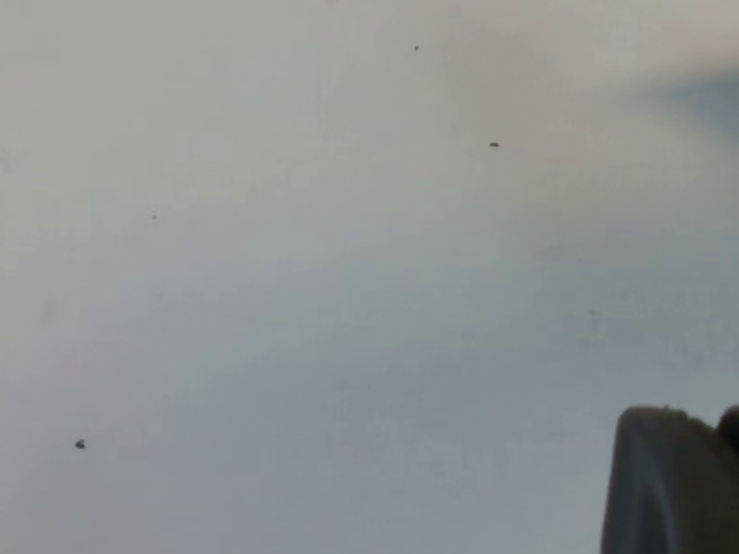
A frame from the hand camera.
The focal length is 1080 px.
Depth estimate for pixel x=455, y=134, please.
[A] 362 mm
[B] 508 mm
[A]
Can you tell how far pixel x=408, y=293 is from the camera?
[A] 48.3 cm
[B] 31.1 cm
[B]
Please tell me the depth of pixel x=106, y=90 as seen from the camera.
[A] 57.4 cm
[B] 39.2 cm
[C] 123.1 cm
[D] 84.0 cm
[B]
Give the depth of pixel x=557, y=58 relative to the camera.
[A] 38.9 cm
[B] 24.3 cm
[A]
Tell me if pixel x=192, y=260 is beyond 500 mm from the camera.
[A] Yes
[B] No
[B]
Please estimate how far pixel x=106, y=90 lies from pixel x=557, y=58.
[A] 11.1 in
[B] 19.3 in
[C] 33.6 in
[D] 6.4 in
[D]
